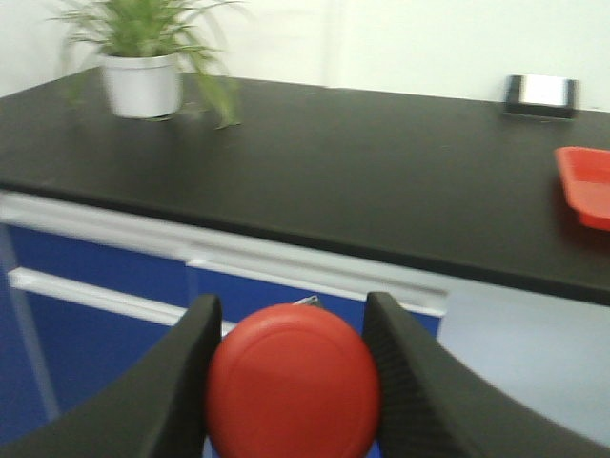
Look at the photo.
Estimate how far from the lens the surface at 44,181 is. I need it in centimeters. Approximately 78.4 cm.
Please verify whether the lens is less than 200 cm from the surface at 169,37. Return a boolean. True
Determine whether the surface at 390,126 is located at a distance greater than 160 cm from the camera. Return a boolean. False
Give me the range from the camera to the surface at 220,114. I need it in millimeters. Approximately 1073 mm.
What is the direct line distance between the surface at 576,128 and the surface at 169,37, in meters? Approximately 0.893 m.
